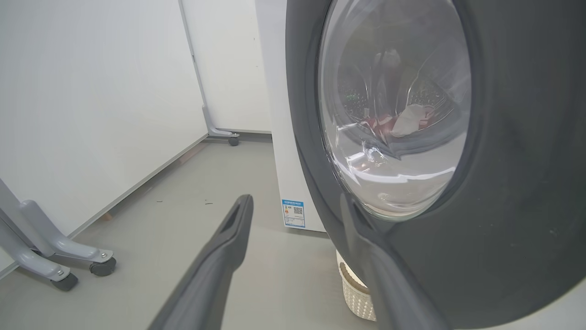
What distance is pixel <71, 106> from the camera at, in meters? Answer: About 0.656 m
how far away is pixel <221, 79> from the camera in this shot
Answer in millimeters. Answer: About 1176 mm
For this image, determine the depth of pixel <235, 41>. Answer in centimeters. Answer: About 105.2 cm
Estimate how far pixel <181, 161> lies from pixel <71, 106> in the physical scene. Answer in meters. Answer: About 0.584 m
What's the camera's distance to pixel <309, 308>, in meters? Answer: About 0.507 m
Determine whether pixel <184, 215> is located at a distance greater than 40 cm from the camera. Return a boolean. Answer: True
